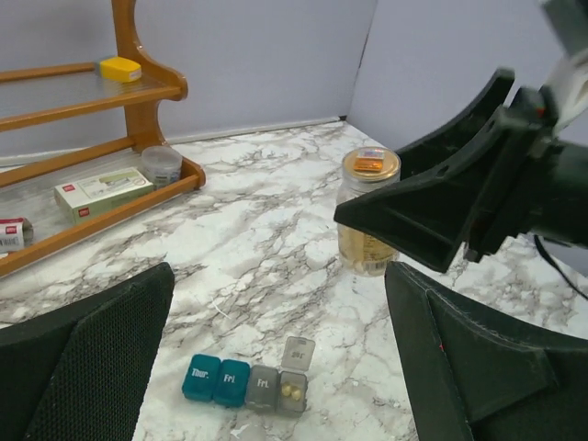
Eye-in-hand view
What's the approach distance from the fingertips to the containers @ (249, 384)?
approximately 0.020 m

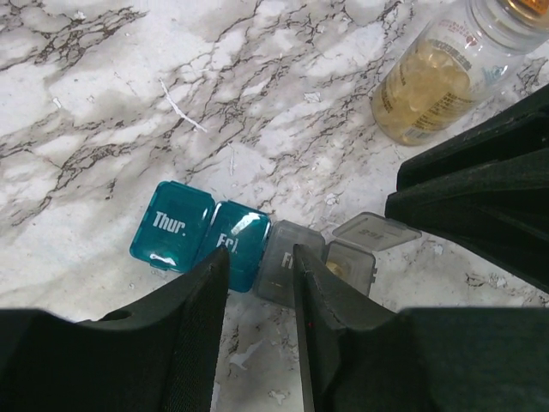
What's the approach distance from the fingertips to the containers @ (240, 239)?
approximately 0.009 m

